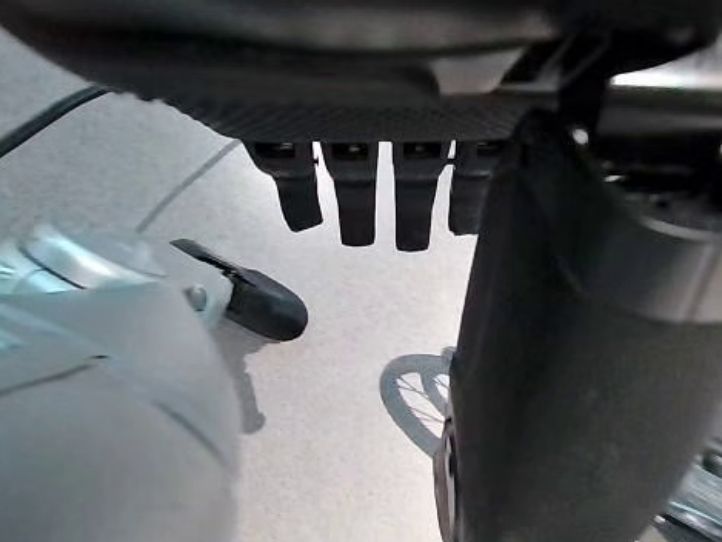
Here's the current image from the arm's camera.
From where the picture was taken, the surface at (698,362) is about 42 millimetres away.
The distance between the camera and the surface at (444,455) comes out to 78 millimetres.
The scene depth at the surface at (279,328) is 607 millimetres.
Measured from the camera, the surface at (310,102) is 65 millimetres away.
The scene depth at the surface at (450,151) is 121 millimetres.
